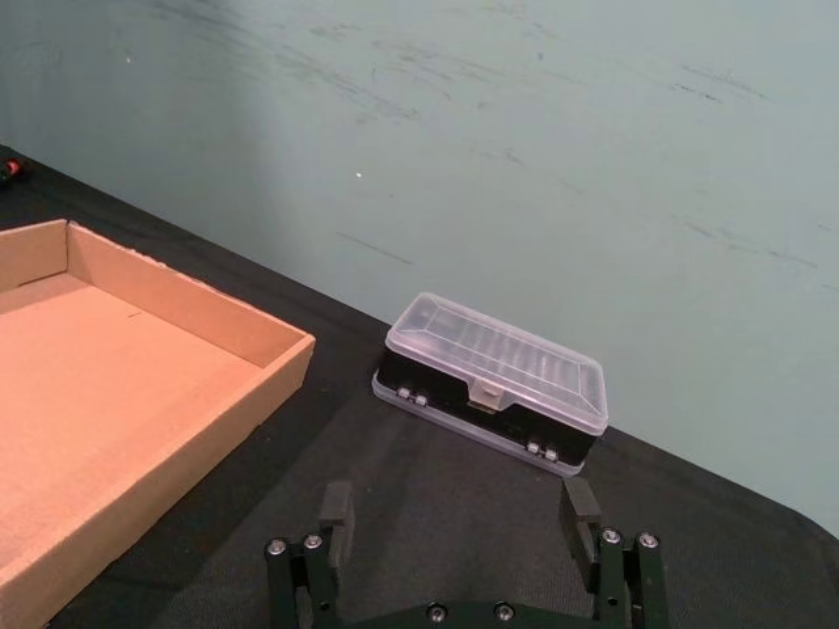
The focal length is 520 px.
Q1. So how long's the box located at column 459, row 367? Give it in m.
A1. 0.150 meters

